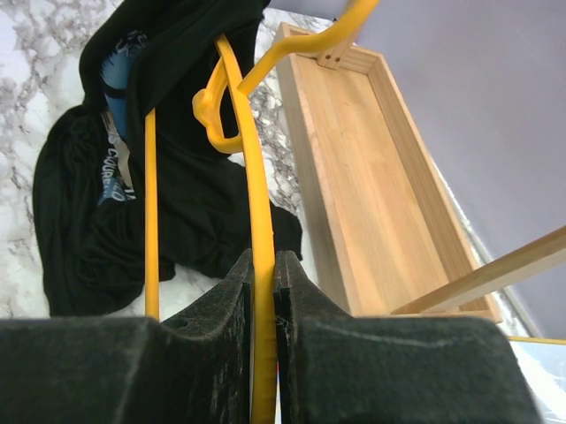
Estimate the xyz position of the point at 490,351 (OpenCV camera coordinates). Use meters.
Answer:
(0.020, 0.013, 0.033)

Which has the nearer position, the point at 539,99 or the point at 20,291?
the point at 20,291

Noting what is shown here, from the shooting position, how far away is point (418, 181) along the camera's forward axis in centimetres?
59.8

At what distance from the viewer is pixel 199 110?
16.6cm

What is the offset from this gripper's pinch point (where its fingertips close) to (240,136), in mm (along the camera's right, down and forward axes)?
(-13, -52, 5)

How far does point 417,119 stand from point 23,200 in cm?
68.6

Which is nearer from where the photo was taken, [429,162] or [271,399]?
[271,399]

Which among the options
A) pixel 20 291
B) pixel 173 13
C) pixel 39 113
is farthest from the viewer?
pixel 39 113

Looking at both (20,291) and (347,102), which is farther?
(347,102)

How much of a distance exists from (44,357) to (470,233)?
702mm

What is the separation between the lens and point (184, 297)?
14.55 inches

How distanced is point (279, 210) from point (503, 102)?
1.426ft

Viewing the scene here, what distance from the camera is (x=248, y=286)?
10.7cm

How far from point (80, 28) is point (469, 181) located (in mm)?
698

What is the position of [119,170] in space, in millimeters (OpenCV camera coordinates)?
(-179, -47, 377)

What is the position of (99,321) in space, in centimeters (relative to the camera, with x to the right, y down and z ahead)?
(-1.9, 1.1, 3.5)

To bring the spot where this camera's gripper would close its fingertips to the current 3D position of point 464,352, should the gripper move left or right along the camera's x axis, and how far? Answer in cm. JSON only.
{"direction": "right", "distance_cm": 2.4}

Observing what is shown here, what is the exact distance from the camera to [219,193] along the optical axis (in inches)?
13.91

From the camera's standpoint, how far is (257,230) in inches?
4.97

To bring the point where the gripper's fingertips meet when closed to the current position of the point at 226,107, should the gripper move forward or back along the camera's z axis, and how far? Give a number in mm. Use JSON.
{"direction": "forward", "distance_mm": 46}

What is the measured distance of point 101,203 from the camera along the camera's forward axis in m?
0.340

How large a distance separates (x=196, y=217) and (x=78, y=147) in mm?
171

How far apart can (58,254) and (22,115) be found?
196 millimetres

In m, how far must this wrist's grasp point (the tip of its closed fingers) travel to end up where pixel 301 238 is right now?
0.304

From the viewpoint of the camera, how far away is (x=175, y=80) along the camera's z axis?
0.211 m

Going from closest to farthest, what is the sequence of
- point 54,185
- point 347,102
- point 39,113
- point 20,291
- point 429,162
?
point 20,291 → point 54,185 → point 39,113 → point 429,162 → point 347,102

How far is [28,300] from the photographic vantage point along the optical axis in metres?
0.315
